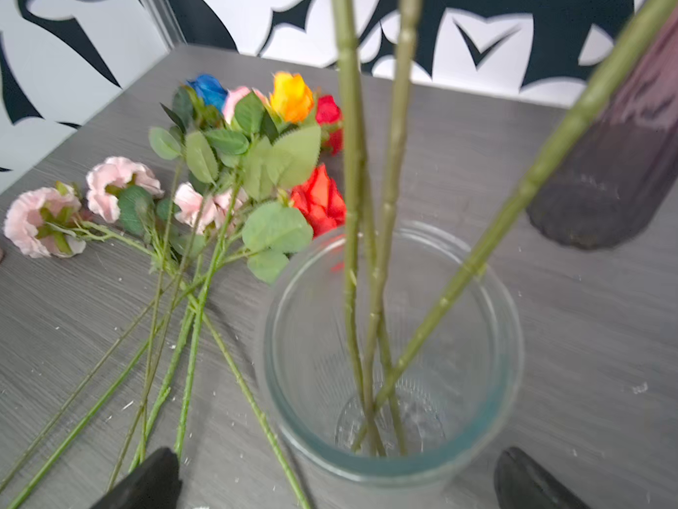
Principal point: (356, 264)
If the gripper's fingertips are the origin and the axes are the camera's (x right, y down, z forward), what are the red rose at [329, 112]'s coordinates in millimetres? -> -16, -215, 267
